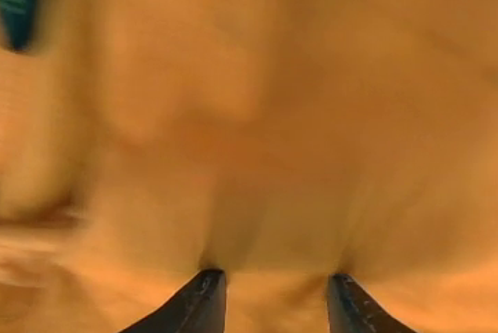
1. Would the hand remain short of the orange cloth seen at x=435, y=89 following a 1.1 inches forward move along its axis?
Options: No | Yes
No
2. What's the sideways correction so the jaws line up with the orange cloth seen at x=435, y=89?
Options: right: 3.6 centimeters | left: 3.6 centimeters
right: 3.6 centimeters
